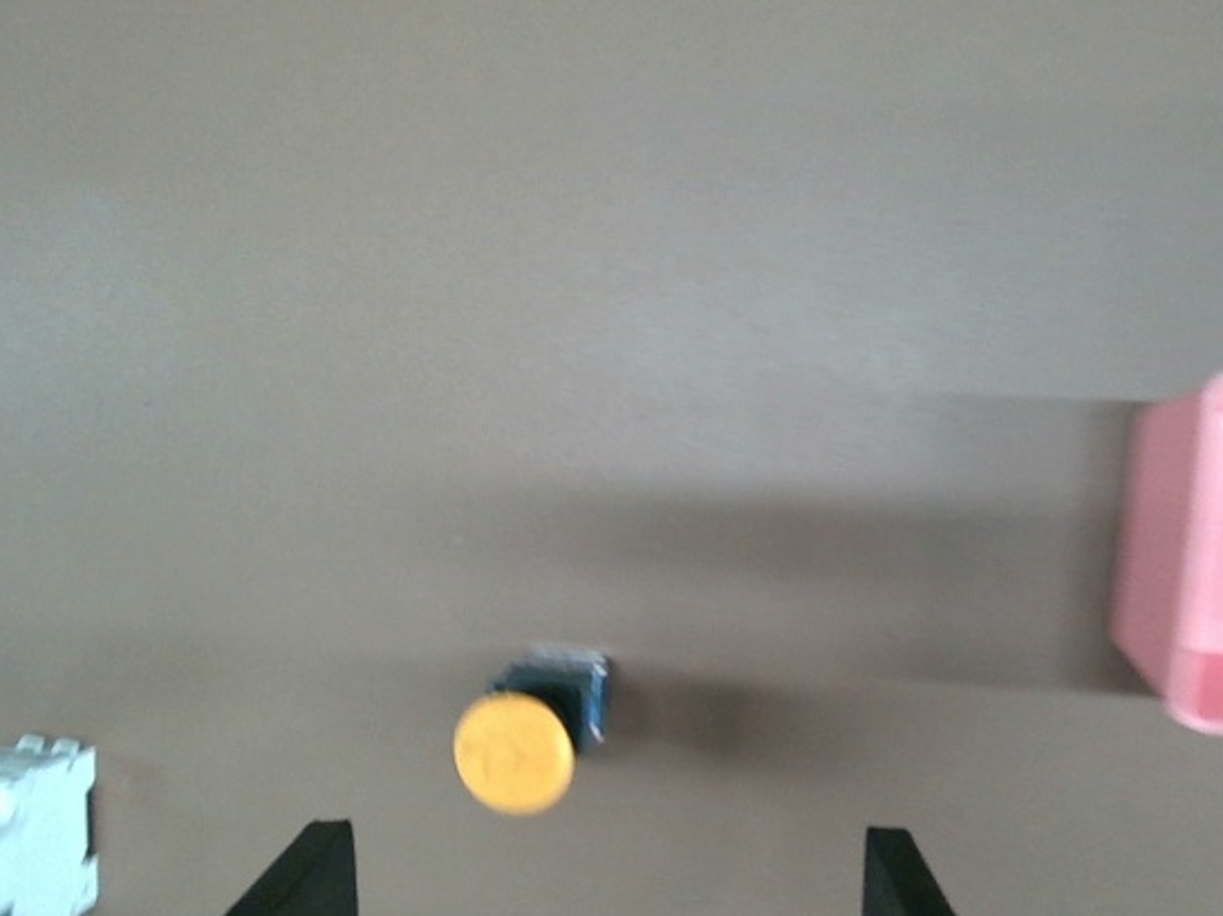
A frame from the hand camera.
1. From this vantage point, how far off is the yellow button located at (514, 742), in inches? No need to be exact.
11 inches
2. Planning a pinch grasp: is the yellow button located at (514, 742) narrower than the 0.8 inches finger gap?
no
